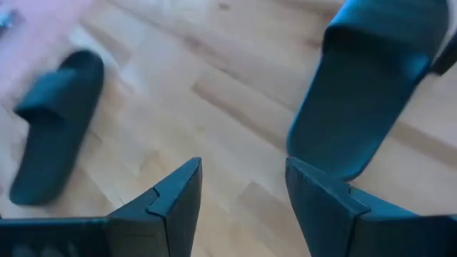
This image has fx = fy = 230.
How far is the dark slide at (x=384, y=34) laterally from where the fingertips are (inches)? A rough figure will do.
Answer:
Right 5 in
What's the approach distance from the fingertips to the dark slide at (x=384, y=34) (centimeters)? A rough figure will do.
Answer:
About 11 cm
